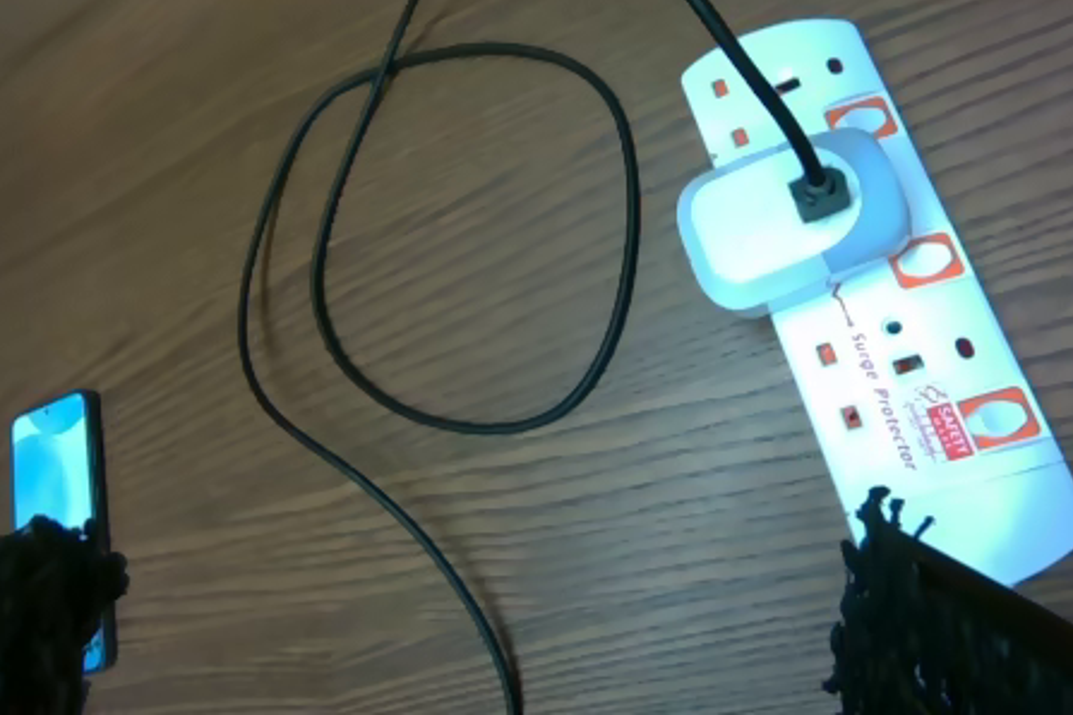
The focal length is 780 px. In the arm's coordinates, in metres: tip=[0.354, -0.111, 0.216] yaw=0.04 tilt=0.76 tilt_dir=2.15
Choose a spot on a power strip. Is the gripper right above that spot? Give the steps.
Power strip: pixel (908, 377)
Where the gripper would land: (746, 483)
Gap right in the picture ≈ 0.057 m
Gap up in the picture ≈ 0.036 m
Picture right, in the arm's axes = (cos(yaw), sin(yaw)) = (cos(0.04), sin(0.04)) = (0.999, 0.040)
Picture up, in the arm's axes = (-sin(yaw), cos(yaw)) = (-0.040, 0.999)
Move = gap right × picture right + gap up × picture up = 0.057 × (0.999, 0.040) + 0.036 × (-0.040, 0.999) = (0.056, 0.038) m
New position = tip + move = (0.354, -0.111) + (0.056, 0.038) = (0.410, -0.073) m
Length of the move = √(0.056² + 0.038²) = 0.068 m
Lined up (within 0.02 m)? 0.068 ≥ 0.02, so no
